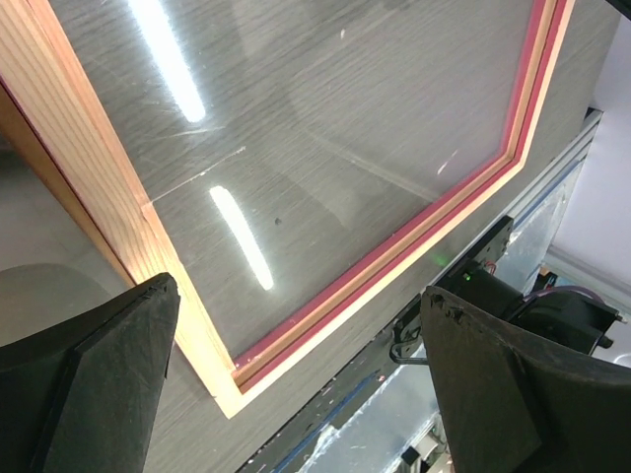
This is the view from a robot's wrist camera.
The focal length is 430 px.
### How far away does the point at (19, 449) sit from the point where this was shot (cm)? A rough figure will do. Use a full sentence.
The point at (19, 449) has a depth from the camera of 7 cm.

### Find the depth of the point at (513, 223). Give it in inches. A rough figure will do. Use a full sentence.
From the lens, the point at (513, 223) is about 20 in away.

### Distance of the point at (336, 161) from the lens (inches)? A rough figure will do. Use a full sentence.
The distance between the lens and the point at (336, 161) is 9 in.

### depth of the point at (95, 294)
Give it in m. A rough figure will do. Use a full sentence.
From the lens, the point at (95, 294) is about 0.17 m away.

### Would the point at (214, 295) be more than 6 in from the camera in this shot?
yep

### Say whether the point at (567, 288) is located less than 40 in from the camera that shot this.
yep

